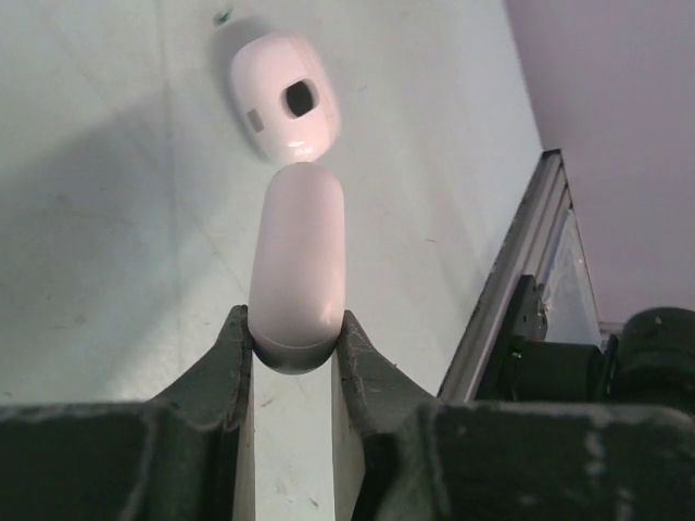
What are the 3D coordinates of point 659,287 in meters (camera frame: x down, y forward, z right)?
(0.035, 0.644, 0.408)

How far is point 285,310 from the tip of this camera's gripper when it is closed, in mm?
39

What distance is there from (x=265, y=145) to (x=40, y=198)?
0.09m

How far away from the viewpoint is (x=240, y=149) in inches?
7.43

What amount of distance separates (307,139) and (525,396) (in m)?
0.28

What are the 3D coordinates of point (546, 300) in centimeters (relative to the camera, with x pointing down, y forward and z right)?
(4.0, 49.3, 20.2)

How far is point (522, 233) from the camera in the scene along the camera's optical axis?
474 millimetres

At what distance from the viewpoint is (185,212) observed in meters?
0.17

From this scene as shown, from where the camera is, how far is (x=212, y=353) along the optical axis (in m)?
0.10

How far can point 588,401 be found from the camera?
336 millimetres

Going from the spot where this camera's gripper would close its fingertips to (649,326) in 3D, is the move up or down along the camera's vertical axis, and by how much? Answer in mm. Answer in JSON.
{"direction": "down", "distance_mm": 27}

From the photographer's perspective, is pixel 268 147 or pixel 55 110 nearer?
pixel 55 110

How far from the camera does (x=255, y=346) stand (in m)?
0.11

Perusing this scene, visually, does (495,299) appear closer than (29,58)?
No

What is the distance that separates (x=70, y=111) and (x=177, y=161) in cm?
3.8

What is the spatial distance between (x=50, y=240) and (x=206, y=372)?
76 millimetres

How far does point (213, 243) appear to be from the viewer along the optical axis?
175mm

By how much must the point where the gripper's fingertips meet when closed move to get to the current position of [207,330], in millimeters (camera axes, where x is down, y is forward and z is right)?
(8, 23, -38)

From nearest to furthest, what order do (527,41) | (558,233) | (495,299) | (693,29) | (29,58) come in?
(29,58), (495,299), (693,29), (527,41), (558,233)

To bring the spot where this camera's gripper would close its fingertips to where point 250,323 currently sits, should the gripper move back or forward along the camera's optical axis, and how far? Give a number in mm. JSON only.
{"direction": "back", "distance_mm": 36}

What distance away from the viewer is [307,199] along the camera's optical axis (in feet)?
0.43

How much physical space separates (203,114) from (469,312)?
0.26 meters

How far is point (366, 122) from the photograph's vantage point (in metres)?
0.26

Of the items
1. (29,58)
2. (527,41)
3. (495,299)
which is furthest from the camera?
(527,41)

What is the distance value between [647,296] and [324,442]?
0.61 m

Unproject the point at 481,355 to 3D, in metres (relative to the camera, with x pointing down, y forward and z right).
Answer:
(0.073, 0.367, 0.102)
